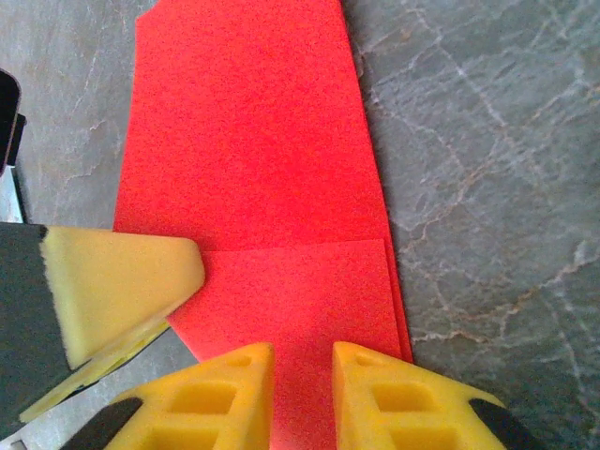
Between point (177, 286) and point (107, 189), the more distant from the lens is point (107, 189).
Relative to the camera, point (471, 258) sits at a depth of 7.2 centimeters.
The distance between the lens and point (107, 95) is 18.5 centimeters.
Point (479, 213) appears at a camera distance of 7.0 centimeters.
The z-distance from the camera to point (416, 378) is 7.1 centimeters.
Looking through the camera, point (47, 364) is about 8.3 centimeters away.
